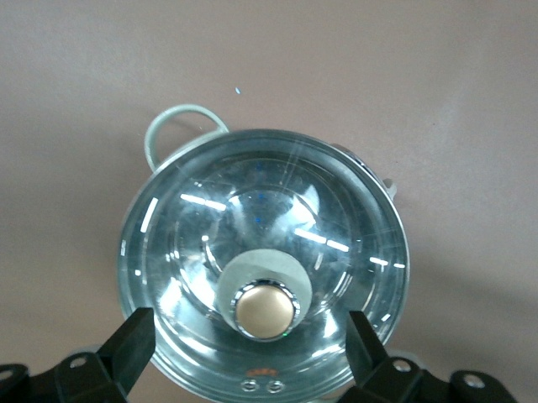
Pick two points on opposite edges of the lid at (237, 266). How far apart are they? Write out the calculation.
True size ≈ 23.5 cm
Endpoints: (118, 266), (408, 266)
Size in the image = 408 - 118 = 290 px
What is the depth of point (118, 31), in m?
0.360
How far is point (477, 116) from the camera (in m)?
0.382
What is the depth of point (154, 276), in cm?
27.5
